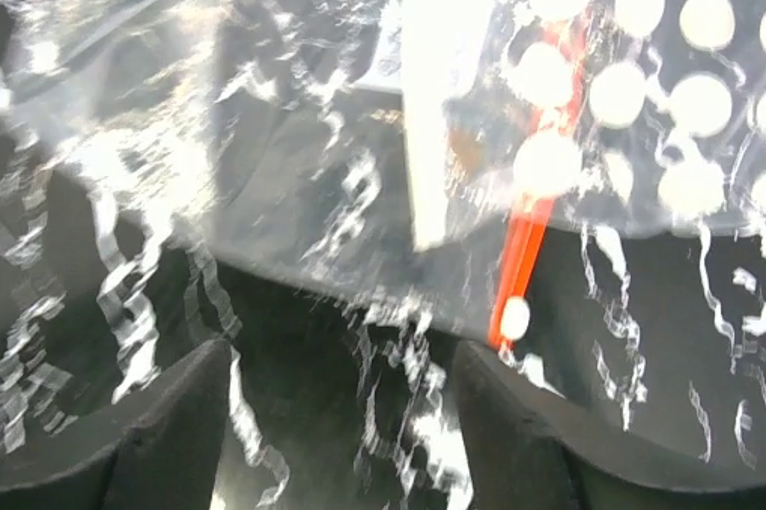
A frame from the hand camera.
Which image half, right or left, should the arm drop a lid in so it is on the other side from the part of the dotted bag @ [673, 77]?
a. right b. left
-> b.
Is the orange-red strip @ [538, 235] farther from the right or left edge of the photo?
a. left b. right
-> a.
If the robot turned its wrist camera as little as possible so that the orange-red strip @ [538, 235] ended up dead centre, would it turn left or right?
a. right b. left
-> a.
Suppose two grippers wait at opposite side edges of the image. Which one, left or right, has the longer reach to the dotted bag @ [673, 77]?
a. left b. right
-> a.
